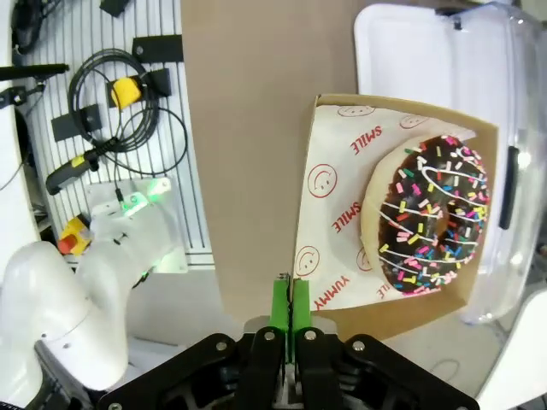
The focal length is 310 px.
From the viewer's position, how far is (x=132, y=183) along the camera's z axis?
64.5cm

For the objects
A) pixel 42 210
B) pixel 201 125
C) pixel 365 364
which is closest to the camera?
pixel 365 364

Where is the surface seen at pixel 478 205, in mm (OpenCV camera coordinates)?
(113, -4, 145)

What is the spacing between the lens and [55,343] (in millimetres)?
322

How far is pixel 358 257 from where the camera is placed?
165 millimetres

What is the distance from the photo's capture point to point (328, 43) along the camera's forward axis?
40.2cm

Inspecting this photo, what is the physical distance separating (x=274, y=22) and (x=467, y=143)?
35.0 centimetres

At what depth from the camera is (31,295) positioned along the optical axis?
0.296 metres

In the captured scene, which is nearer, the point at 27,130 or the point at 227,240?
the point at 227,240

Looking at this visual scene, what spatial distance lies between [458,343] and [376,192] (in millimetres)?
2092

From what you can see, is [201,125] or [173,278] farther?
[173,278]

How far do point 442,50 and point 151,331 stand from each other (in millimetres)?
2214

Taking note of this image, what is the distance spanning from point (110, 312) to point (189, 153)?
1.164ft

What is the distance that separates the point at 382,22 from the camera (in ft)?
1.208

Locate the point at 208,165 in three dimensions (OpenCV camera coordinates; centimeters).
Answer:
(-10.6, -7.5, 48.3)

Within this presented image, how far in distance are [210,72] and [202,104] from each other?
2.06 inches

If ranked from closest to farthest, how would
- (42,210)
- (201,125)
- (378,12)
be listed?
(378,12) → (201,125) → (42,210)

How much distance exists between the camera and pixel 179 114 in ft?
1.952

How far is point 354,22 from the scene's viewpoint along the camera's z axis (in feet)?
1.265

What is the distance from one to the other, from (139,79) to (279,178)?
1.181 ft

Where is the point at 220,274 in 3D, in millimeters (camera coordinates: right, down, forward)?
(-99, 116, 561)

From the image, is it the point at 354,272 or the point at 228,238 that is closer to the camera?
the point at 354,272

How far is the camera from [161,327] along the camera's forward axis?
192.7cm
